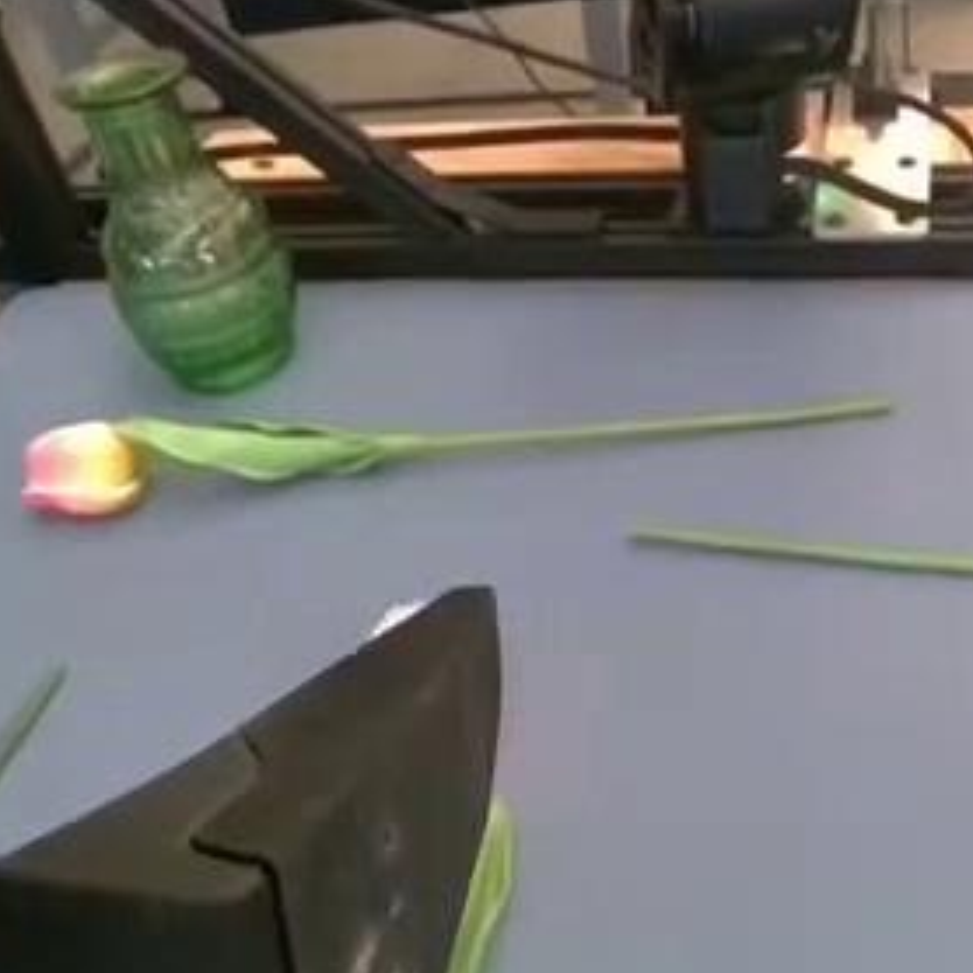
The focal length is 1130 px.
The pink tulip has a width of 4 cm.
The camera depth at the pink tulip is 42 cm.
